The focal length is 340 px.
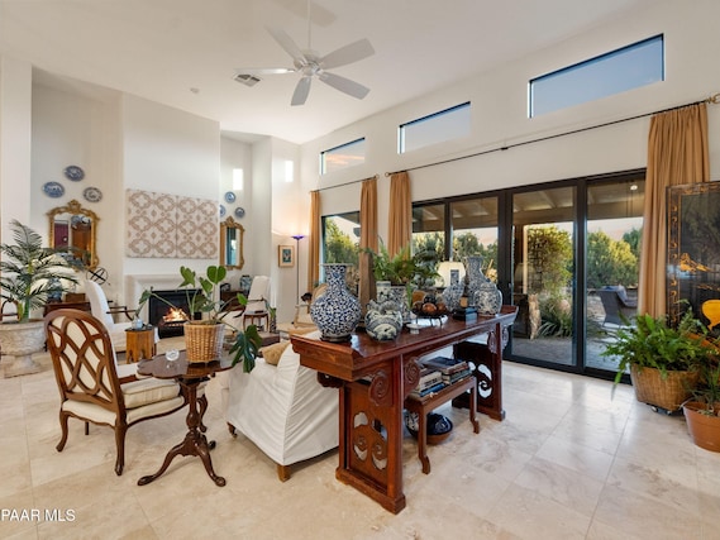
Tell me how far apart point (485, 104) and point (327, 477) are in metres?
4.87

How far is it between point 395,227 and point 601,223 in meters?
2.80

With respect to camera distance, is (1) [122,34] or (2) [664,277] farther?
(1) [122,34]

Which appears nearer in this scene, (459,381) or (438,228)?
(459,381)

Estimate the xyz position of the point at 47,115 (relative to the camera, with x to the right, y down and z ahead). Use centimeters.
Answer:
(-493, -243, 522)

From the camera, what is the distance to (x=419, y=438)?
2.11 meters

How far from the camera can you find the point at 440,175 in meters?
5.23

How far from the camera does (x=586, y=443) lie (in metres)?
2.50

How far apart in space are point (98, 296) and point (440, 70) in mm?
5332

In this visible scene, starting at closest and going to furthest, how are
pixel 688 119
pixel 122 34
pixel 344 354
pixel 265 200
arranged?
1. pixel 344 354
2. pixel 688 119
3. pixel 122 34
4. pixel 265 200

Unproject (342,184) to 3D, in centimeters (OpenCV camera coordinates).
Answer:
(-36, -172, 674)

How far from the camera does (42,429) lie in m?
2.60

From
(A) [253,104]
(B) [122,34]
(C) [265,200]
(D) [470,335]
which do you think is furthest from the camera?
(C) [265,200]

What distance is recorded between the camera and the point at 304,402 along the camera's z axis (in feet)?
6.74

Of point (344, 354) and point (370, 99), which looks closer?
point (344, 354)

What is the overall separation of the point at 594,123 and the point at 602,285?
73.0 inches

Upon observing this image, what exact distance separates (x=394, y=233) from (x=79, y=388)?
4488 mm

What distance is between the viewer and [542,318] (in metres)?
4.40

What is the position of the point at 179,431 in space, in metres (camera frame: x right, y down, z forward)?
(-1.42, 1.27, 2.63)

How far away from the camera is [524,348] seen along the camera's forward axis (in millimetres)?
4560

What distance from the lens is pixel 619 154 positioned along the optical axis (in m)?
3.75

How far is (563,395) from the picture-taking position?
136 inches

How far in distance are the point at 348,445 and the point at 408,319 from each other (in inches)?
33.3
